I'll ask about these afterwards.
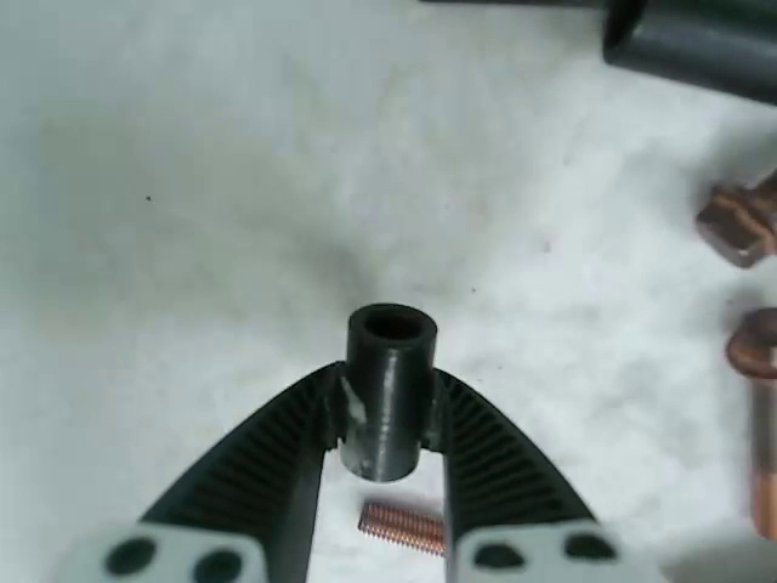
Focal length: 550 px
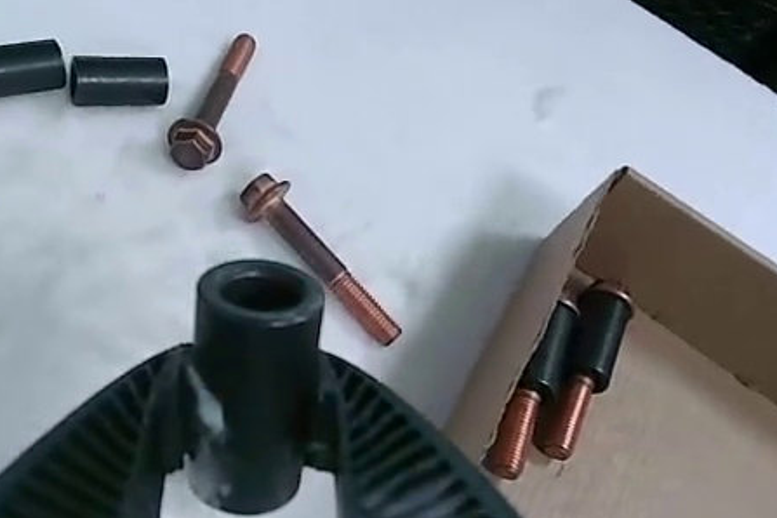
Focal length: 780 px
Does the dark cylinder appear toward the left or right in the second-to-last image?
Right.
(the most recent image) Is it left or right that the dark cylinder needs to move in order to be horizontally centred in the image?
Right.
